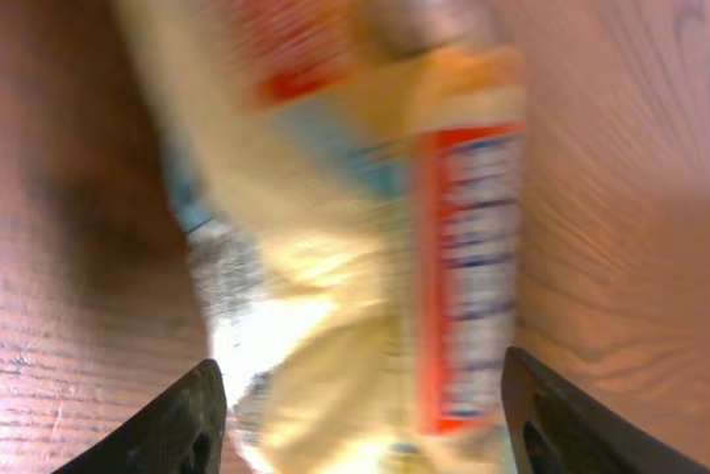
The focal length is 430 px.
[request] What lateral correction lines the TCP up with the packet at (326, 333)? [inches] Tell me briefly.
[reply] From here, 0.4 in to the left.
[request] The packet at (326, 333): still ahead of the fingertips after they advance 1 in in the direction they face?
[reply] yes
